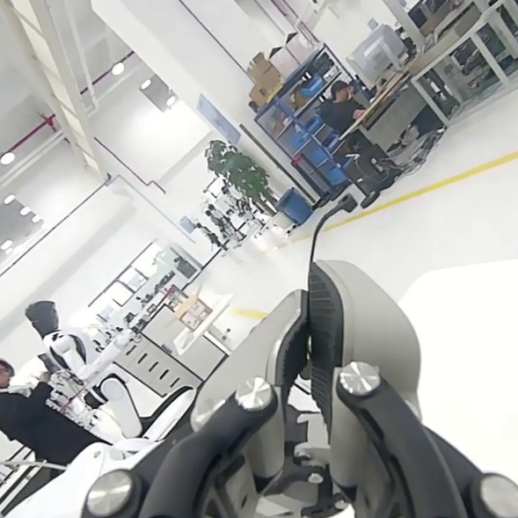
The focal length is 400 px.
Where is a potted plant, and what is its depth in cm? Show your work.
Position in the image: (229, 164)
Endpoints: (208, 145), (274, 202)
Apparent span = sqrt((274 - 208)^2 + (202 - 145)^2) = 87 px
Physical span: about 124.3 cm
Distance = focal length * physical span / apparent span = 400 * 124.3 / 87 = 571.5 cm
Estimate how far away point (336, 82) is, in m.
4.325
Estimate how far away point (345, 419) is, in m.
0.086
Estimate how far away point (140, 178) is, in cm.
669.9
